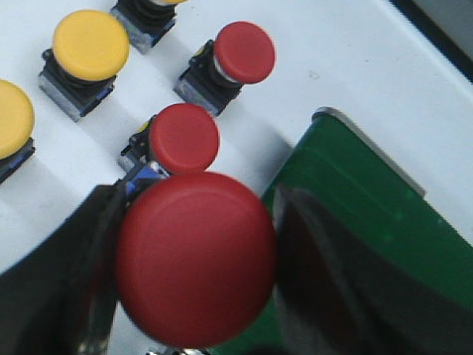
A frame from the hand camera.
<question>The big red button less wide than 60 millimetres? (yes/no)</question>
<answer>yes</answer>
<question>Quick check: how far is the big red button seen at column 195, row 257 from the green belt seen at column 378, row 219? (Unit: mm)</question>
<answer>About 207 millimetres, straight-line.</answer>
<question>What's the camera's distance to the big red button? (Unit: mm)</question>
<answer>I'd estimate 105 millimetres.</answer>
